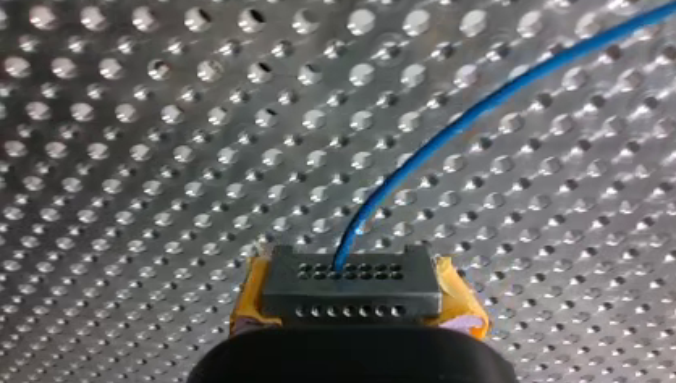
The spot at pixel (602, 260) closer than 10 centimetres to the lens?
no
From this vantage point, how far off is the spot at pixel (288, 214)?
23.8 centimetres
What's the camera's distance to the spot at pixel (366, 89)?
19.5 centimetres
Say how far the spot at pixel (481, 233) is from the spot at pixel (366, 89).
9.5 centimetres
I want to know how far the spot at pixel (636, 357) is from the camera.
28.5 centimetres
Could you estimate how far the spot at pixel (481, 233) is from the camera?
23.7 centimetres
